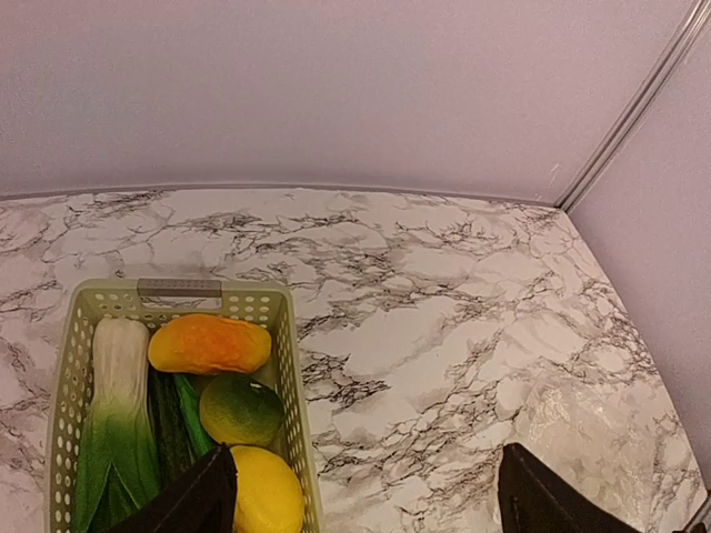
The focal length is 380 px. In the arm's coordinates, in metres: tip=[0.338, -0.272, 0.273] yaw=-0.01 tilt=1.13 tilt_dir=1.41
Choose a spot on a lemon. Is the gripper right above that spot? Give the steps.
Lemon: pixel (270, 496)
Going straight down, the gripper lands at: (290, 505)
Offset right in the image ≈ -0.015 m
Offset up in the image ≈ 0.005 m
Image right, in the arm's axes = (cos(yaw), sin(yaw)) = (cos(-0.01), sin(-0.01)) = (1.000, -0.010)
Image up, in the arm's axes = (-sin(yaw), cos(yaw)) = (0.010, 1.000)
Move = offset right × image right + offset up × image up = -0.015 × (1.000, -0.010) + 0.005 × (0.010, 1.000) = (-0.015, 0.005) m
Target = tip + move = (0.338, -0.272) + (-0.015, 0.005) = (0.323, -0.267) m
Distance to move = √((-0.015)² + 0.005²) = 0.016 m
Lined up (within 0.02 m)? 0.016 < 0.02, so yes
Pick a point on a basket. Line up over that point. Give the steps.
Basket: pixel (262, 304)
Going straight down, the gripper lands at: (290, 505)
Offset right in the image ≈ -0.040 m
Offset up in the image ≈ 0.181 m
Image right, in the arm's axes = (cos(yaw), sin(yaw)) = (cos(-0.01), sin(-0.01)) = (1.000, -0.010)
Image up, in the arm's axes = (-sin(yaw), cos(yaw)) = (0.010, 1.000)
Move = offset right × image right + offset up × image up = -0.040 × (1.000, -0.010) + 0.181 × (0.010, 1.000) = (-0.038, 0.181) m
Target = tip + move = (0.338, -0.272) + (-0.038, 0.181) = (0.300, -0.091) m
Distance to move = √((-0.038)² + 0.181²) = 0.185 m
Lined up to begin with (within 0.02 m)? 0.185 ≥ 0.02, so no
